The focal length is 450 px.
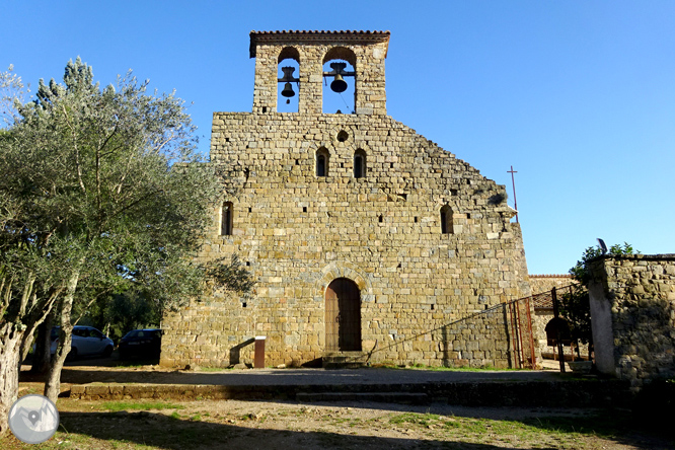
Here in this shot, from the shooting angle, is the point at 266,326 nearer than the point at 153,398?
No

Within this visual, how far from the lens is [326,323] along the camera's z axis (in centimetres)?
1350

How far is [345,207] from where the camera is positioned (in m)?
14.2

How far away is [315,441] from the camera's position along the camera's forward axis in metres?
5.96

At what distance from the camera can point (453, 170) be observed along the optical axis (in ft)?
48.2

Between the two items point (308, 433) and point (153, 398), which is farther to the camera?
point (153, 398)

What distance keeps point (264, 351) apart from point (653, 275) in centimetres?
967

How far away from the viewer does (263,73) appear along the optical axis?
49.6ft

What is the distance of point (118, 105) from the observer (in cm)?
856

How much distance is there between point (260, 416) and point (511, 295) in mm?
9238

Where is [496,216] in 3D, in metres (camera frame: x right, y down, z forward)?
(5.03, -0.27, 14.26)

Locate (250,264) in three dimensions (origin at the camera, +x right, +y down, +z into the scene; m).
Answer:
(-2.64, 1.19, 13.70)

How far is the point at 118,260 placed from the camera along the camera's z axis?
8109 millimetres

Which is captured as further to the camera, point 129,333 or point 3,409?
point 129,333

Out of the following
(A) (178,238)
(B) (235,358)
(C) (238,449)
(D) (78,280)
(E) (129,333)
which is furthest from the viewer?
(E) (129,333)

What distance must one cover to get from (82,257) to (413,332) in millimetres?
9320

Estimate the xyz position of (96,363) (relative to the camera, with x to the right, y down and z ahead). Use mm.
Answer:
(-8070, 4638, 15070)

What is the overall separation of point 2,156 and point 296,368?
28.3 ft

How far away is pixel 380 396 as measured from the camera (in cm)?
831

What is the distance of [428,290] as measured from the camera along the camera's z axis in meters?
13.7

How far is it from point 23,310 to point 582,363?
1035 centimetres

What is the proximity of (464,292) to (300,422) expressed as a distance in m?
8.16

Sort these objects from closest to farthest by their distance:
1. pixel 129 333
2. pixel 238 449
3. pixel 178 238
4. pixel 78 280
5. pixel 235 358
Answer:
pixel 238 449 < pixel 78 280 < pixel 178 238 < pixel 235 358 < pixel 129 333
